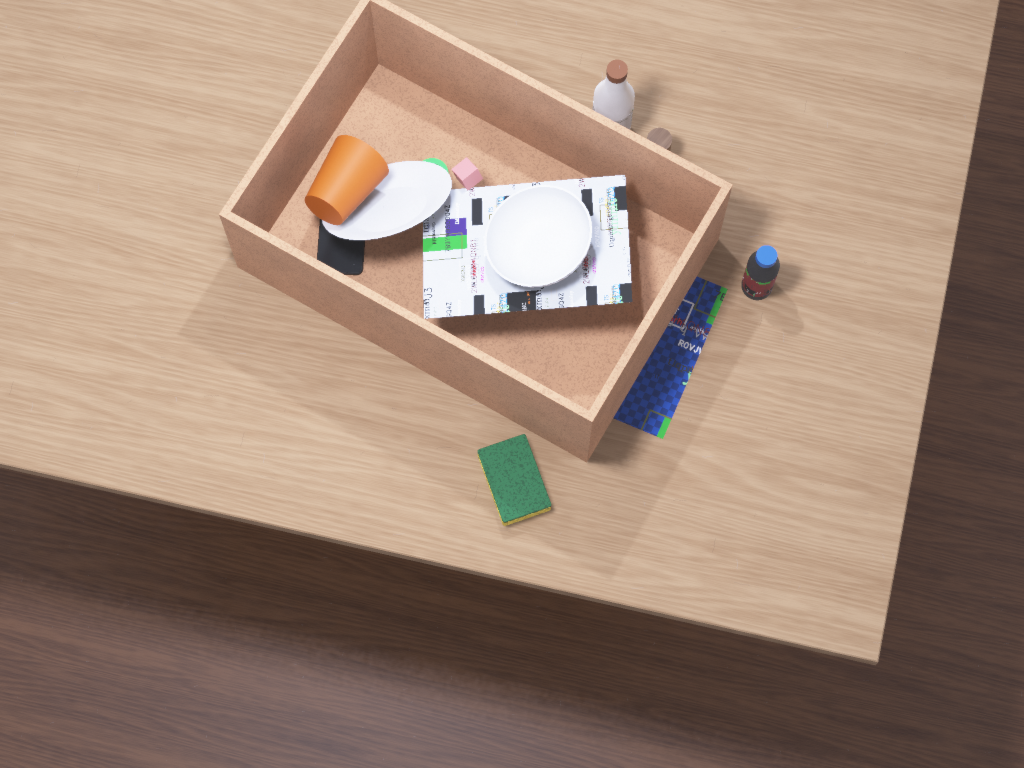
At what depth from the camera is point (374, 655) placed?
152.31 inches

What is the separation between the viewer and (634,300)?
3.28 m

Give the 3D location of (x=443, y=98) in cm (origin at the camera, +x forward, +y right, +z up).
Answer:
(336.7, -10.5, 43.6)

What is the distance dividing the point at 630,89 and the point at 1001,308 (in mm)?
1155

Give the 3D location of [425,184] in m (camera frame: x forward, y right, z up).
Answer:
(3.225, -0.127, 0.292)

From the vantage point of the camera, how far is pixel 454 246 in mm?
3179

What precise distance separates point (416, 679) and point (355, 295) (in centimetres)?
101.2

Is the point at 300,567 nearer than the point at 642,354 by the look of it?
No

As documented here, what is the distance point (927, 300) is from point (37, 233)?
1.33 meters

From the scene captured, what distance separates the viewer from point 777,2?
11.214 ft

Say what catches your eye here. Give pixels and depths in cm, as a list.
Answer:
- plate [397,202]: 321.4 cm

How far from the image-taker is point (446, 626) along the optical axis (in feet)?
12.74

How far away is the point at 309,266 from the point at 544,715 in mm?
1121

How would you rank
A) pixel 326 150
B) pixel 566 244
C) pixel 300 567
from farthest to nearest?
pixel 300 567, pixel 326 150, pixel 566 244

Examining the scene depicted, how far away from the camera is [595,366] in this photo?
324.6 cm

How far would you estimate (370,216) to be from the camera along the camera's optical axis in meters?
3.20

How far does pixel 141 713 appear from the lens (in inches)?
151.16

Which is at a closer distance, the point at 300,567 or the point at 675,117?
the point at 675,117
